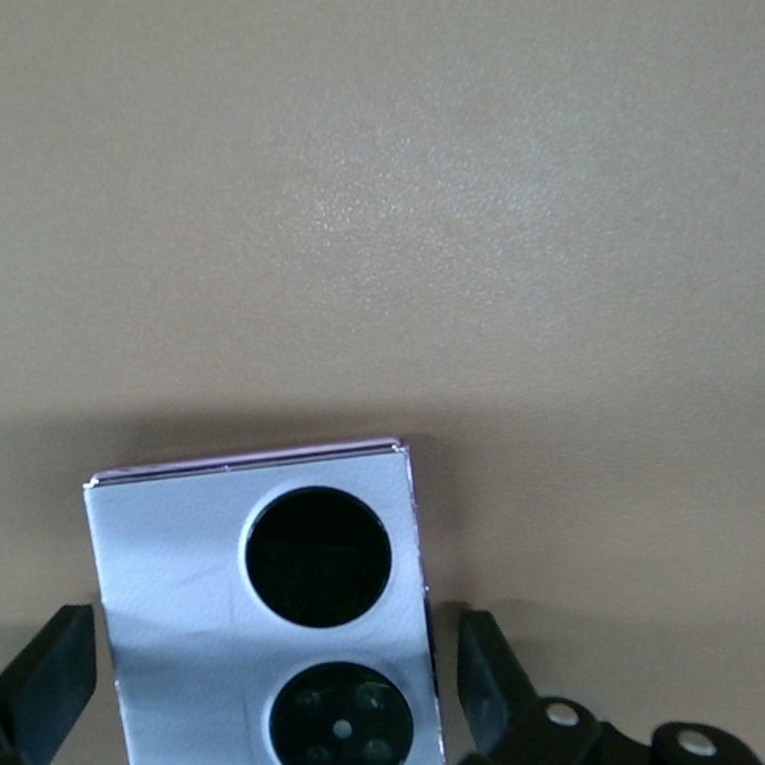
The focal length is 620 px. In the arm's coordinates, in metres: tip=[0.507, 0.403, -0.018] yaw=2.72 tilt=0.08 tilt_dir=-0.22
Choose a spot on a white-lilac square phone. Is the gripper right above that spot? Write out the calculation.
White-lilac square phone: at (257, 592)
Where the gripper would land: (278, 622)
Gap right in the image ≈ 0.001 m
Gap up in the image ≈ 0.024 m
Image right, in the arm's axes = (cos(yaw), sin(yaw)) = (cos(2.72), sin(2.72)) = (-0.912, 0.409)
Image up, in the arm's axes = (-sin(yaw), cos(yaw)) = (-0.409, -0.912)
Move = gap right · image right + gap up · image up = 0.001 · (-0.912, 0.409) + 0.024 · (-0.409, -0.912) = (-0.011, -0.021) m
Target = tip + move = (0.507, 0.403) + (-0.011, -0.021) = (0.496, 0.382) m
Distance to move = √((-0.011)² + (-0.021)²) = 0.024 m
Lined up (within 0.02 m)? 0.024 ≥ 0.02, so no
